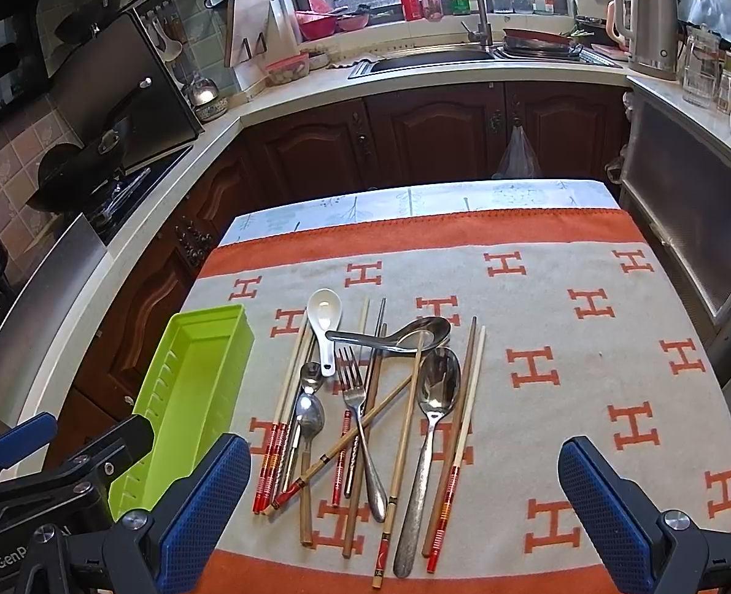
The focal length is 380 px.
(1) Work out how far the surface at (x=671, y=82) is from the camera's viewpoint. No need to be exact. Write numbers in words.
Solution: Sixty-six centimetres
(2) Work out how far the surface at (x=708, y=457) is from the camera's viewpoint. No need to be exact. Write numbers in words.
Solution: Twenty-one centimetres
(3) Work out how far the surface at (x=167, y=369) is from the camera's viewpoint. No need to be exact. Write numbers in words.
Solution: Forty-two centimetres
(4) Work out how far the surface at (x=232, y=93) is from the camera's viewpoint. No need to be exact. Write numbers in words.
Solution: One hundred six centimetres
(5) Work out how far the surface at (x=533, y=132) is from the camera's viewpoint. No need to be exact. Write numbers in words.
Solution: Ninety-one centimetres
(6) Work out how far the surface at (x=380, y=540) is from the camera's viewpoint. No need to be exact. Write numbers in words.
Solution: Twenty-six centimetres
